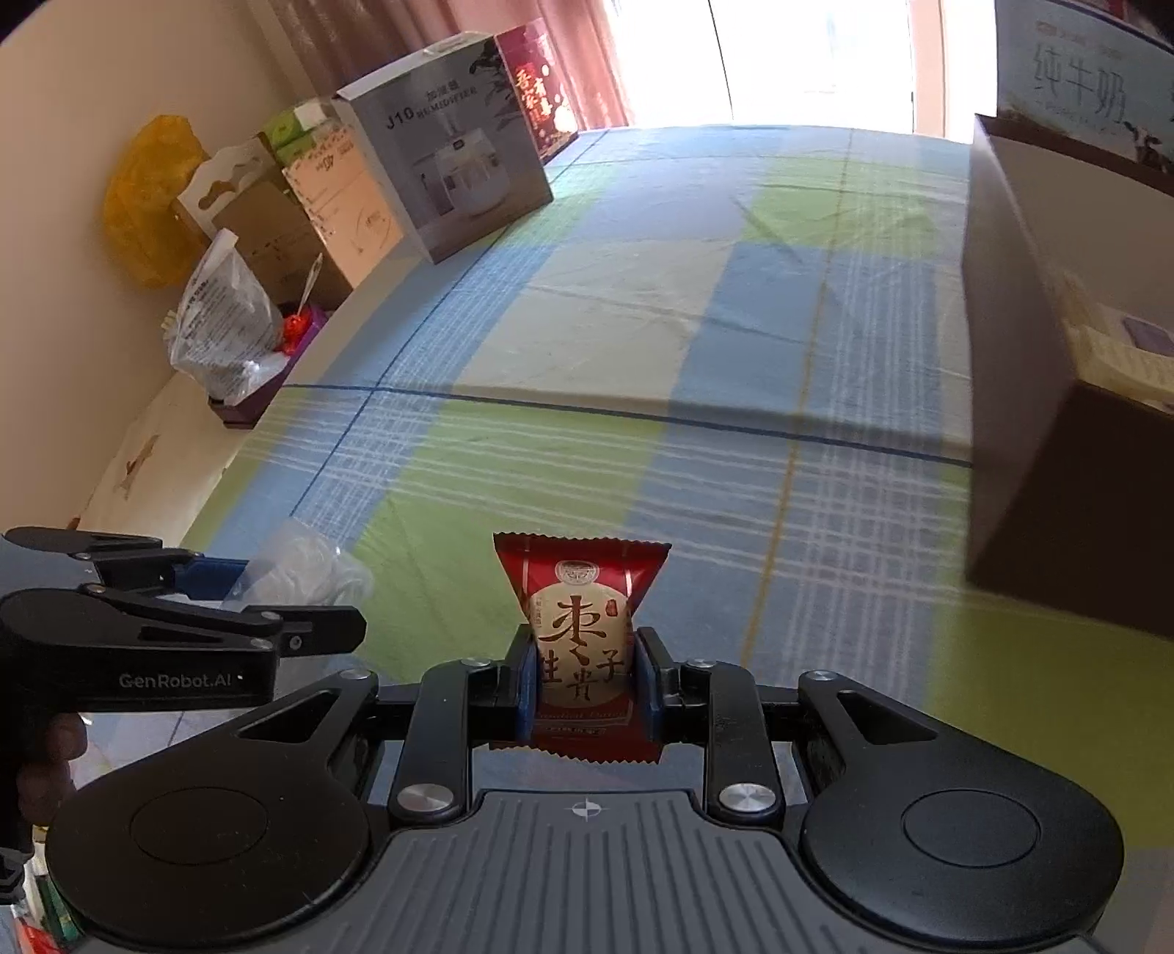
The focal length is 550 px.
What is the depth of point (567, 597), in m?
0.137
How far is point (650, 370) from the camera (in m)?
0.311
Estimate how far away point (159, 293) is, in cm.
117.9
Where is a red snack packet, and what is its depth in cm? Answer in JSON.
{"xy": [580, 591], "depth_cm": 13.8}
